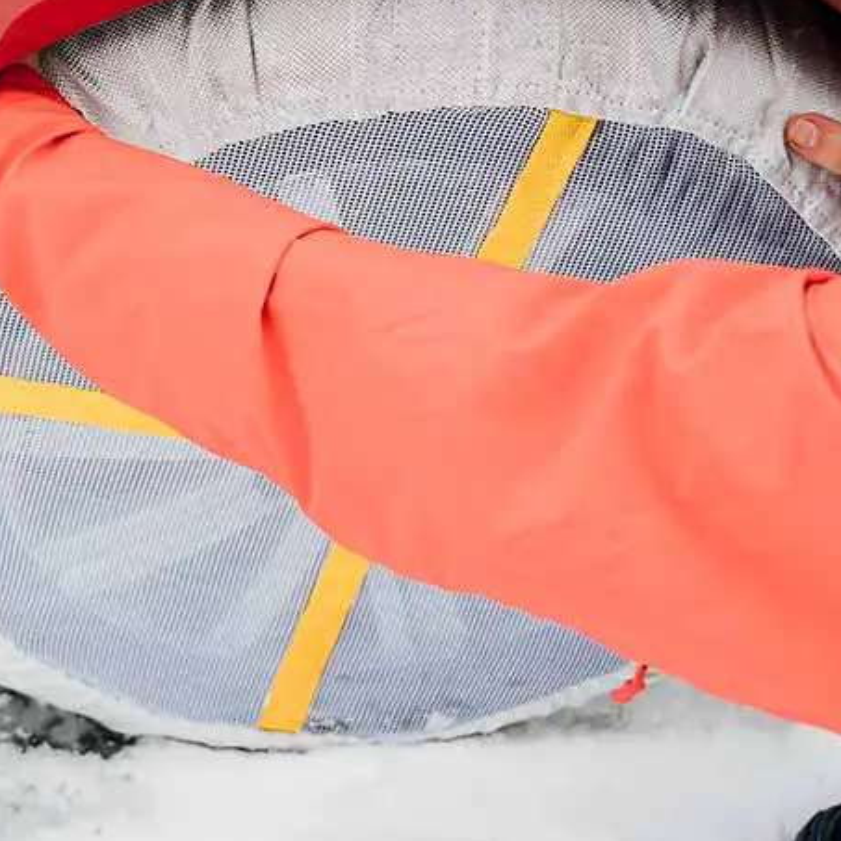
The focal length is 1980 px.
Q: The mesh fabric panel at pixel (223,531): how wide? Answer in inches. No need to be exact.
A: 19 in.
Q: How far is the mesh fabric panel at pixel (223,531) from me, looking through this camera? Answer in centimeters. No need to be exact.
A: 116 cm.
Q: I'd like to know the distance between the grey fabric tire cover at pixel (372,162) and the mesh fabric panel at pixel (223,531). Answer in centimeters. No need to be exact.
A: 28 cm.
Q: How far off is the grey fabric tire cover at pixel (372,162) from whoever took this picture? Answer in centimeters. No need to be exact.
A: 98 cm.
